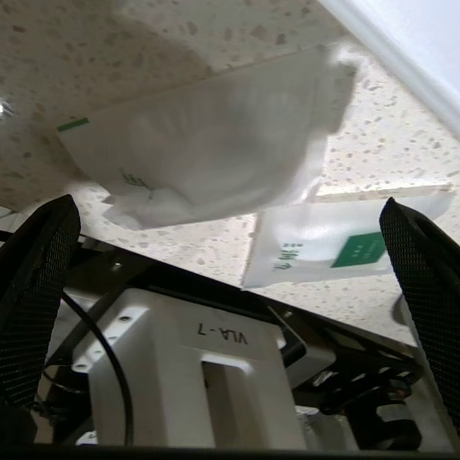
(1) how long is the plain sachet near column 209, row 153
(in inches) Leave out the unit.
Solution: 3.9
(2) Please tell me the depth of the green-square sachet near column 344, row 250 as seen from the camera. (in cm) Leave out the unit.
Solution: 21.1
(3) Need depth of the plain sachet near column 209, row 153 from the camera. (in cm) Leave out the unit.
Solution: 16.0
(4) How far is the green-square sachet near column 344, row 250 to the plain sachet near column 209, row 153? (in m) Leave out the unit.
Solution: 0.095
